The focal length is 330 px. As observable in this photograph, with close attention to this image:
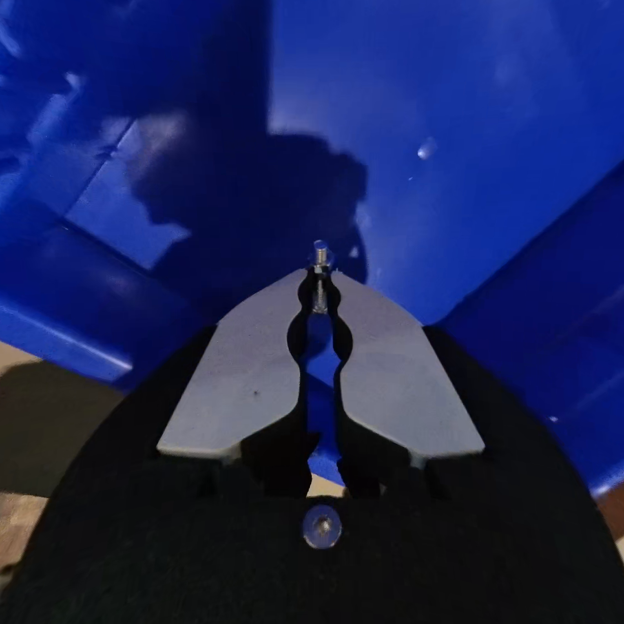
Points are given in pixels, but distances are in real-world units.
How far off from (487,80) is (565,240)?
0.303ft

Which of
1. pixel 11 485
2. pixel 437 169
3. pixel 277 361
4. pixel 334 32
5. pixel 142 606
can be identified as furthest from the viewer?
pixel 11 485

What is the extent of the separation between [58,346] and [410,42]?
17.0 centimetres

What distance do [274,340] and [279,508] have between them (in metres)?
0.045

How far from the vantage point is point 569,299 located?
0.156 metres

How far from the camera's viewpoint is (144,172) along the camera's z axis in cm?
13.2

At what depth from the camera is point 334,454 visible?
172 millimetres

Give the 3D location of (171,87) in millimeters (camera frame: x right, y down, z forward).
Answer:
(-51, -83, 120)

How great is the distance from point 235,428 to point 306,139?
0.119 meters

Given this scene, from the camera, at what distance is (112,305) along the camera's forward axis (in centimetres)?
12.8

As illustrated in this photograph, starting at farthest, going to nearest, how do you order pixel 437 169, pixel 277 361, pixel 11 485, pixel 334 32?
1. pixel 11 485
2. pixel 437 169
3. pixel 334 32
4. pixel 277 361

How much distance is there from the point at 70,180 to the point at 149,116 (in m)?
0.037

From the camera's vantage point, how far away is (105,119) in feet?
0.335

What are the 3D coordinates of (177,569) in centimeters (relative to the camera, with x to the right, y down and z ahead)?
(-1.8, 3.4, 4.6)

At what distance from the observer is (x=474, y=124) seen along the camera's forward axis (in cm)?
14.4

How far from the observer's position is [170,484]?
0.195 ft

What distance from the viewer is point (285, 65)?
122 mm

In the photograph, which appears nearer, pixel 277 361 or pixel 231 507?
pixel 231 507

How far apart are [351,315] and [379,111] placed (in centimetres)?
9.5

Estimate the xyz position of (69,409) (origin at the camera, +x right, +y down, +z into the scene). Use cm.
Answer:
(-13.3, 5.3, 18.7)

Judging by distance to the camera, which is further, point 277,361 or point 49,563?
point 277,361

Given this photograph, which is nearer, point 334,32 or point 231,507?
point 231,507

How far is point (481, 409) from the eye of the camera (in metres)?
0.070
